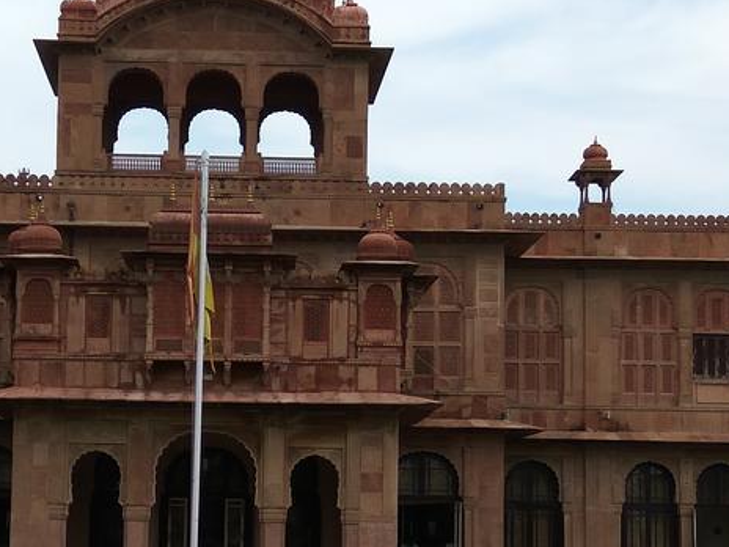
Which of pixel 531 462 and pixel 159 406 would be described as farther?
pixel 531 462

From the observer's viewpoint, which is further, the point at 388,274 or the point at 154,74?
the point at 154,74

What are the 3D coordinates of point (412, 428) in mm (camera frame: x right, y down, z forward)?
(1046, 3412, 30703)

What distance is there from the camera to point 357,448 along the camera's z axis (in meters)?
26.6

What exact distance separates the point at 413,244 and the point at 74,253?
301 inches

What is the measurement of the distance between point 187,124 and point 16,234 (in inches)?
312

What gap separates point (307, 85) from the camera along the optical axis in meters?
33.8

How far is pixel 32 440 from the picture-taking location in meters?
26.1

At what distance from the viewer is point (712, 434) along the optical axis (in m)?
34.7

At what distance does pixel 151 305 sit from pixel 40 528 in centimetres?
476

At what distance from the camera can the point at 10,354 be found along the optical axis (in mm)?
29093

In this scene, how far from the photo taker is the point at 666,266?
35366 millimetres

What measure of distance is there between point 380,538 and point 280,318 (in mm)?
4618

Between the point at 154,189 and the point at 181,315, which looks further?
the point at 154,189

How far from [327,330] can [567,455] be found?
397 inches

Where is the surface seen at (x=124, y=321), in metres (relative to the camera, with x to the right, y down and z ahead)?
(-4.59, 0.91, 26.46)

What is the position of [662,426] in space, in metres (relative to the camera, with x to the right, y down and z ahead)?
(7.32, 3.79, 34.76)

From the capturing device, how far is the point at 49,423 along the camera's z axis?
2618 cm

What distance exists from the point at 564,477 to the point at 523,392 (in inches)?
90.8

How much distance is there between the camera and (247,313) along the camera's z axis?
26463 mm

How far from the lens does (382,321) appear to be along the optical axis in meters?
26.9
